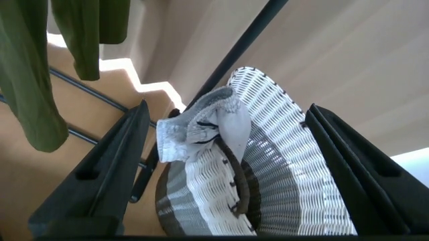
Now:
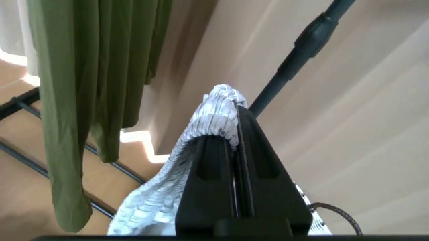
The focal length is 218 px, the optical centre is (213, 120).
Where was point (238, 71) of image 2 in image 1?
out of view
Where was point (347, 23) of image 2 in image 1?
out of view
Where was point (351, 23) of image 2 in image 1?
out of view
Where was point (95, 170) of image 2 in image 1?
[78, 100]
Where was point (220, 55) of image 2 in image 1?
out of view
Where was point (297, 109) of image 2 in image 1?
[297, 24]
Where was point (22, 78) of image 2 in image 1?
out of view
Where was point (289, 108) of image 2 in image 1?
[289, 24]
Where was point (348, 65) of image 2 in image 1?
out of view
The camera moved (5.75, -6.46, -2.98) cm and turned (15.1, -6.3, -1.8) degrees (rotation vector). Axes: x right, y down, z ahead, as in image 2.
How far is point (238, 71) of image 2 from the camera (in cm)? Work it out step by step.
Same point in image 1: out of view, so can't triangulate
Depth by eye ≈ 63.6 cm
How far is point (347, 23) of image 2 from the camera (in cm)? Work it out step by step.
Same point in image 1: out of view, so can't triangulate
Depth by eye ≈ 47.5 cm
